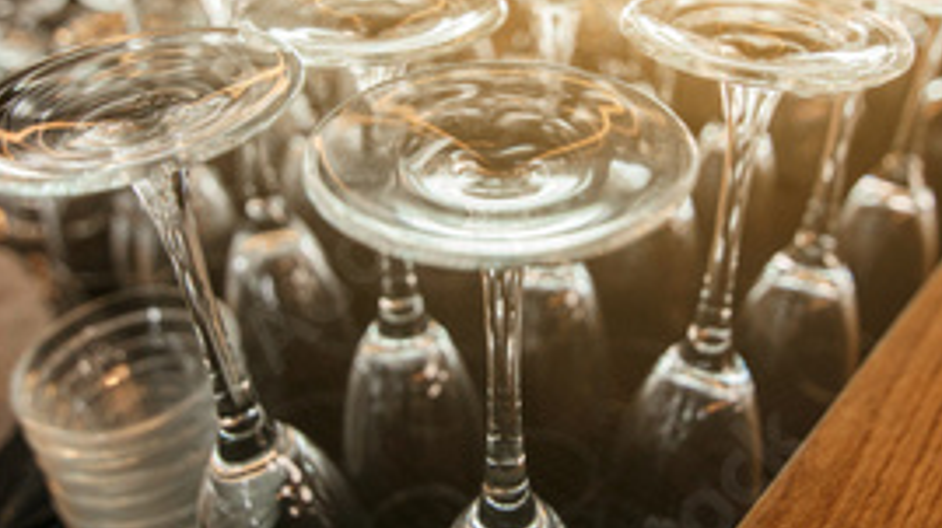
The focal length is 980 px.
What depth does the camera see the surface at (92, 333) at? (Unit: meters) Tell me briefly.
The camera is separated from the surface at (92, 333) by 0.311 m.
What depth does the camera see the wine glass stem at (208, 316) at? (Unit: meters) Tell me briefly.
The camera is separated from the wine glass stem at (208, 316) by 0.235 m.
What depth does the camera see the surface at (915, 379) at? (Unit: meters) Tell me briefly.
The camera is separated from the surface at (915, 379) by 0.256 m.
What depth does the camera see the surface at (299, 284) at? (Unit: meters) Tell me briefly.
The camera is separated from the surface at (299, 284) by 0.334 m.
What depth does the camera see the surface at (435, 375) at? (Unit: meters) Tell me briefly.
The camera is separated from the surface at (435, 375) by 0.289 m.
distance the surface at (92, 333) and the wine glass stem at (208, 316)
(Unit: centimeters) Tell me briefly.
Between the surface at (92, 333) and the wine glass stem at (208, 316), the distance is 9.8 cm.
